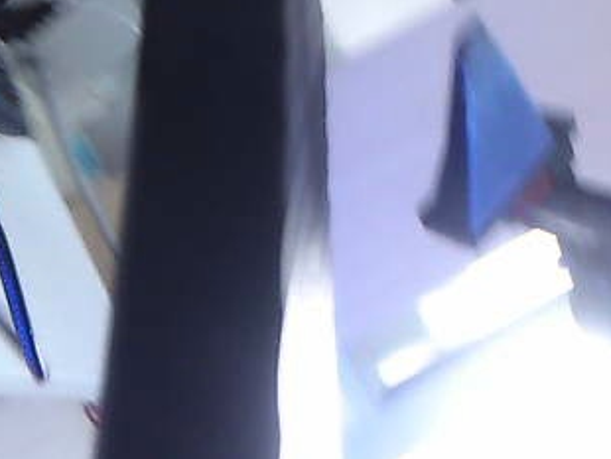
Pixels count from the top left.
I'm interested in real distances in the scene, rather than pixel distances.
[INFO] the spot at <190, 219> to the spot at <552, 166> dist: 9.9 inches.
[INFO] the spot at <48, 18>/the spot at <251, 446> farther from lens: The spot at <48, 18>.
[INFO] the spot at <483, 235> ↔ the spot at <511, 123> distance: 1.5 inches.
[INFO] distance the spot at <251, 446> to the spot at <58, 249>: 18.2 inches.
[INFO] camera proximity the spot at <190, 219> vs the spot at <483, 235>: The spot at <190, 219>.
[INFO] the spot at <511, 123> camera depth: 10.7 inches.
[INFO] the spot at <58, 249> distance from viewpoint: 19.8 inches.
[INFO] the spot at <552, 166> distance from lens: 11.8 inches.
